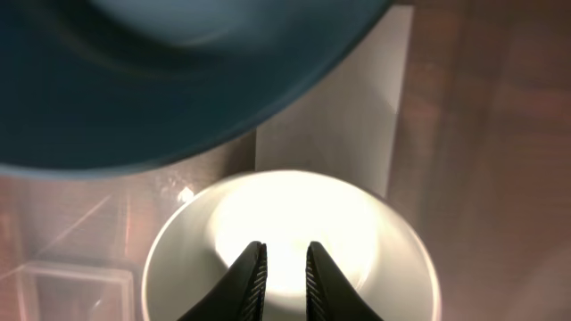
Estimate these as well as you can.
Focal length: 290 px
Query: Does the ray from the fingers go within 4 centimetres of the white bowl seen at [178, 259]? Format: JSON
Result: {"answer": false}
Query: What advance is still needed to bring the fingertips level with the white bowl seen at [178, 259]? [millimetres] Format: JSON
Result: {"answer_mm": 41}
